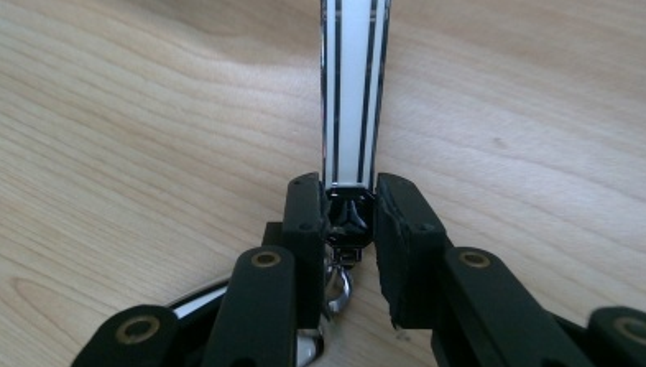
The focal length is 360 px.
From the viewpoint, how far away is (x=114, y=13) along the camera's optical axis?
0.481 ft

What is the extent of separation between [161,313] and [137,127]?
105mm

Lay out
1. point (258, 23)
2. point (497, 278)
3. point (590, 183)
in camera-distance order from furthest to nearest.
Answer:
point (258, 23) > point (590, 183) > point (497, 278)

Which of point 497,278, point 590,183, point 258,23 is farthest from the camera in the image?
point 258,23

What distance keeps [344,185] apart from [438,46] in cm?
6.6

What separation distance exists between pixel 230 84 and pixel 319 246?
86 mm

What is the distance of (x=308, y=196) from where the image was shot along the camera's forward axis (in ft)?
0.294

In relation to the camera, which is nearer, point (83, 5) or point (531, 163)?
point (531, 163)

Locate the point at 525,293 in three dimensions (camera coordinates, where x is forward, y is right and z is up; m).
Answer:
(0.062, 0.035, -0.019)

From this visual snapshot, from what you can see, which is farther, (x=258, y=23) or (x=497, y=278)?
(x=258, y=23)

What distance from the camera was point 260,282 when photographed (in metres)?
0.064

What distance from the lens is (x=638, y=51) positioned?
115 millimetres

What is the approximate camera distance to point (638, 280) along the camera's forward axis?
112 mm

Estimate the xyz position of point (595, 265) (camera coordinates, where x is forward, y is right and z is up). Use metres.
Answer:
(0.114, 0.087, -0.026)

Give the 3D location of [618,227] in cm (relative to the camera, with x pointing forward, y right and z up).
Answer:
(11.3, 9.4, -1.4)

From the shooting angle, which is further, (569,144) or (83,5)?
(83,5)

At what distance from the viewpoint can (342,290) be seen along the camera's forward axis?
0.112 metres

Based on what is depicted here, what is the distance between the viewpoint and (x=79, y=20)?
0.149 metres

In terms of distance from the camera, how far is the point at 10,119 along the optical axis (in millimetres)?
152

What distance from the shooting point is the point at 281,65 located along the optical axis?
0.134m

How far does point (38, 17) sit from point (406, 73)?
0.520ft

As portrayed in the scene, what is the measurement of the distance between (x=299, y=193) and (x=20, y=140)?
0.456 feet

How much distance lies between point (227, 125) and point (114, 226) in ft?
0.202
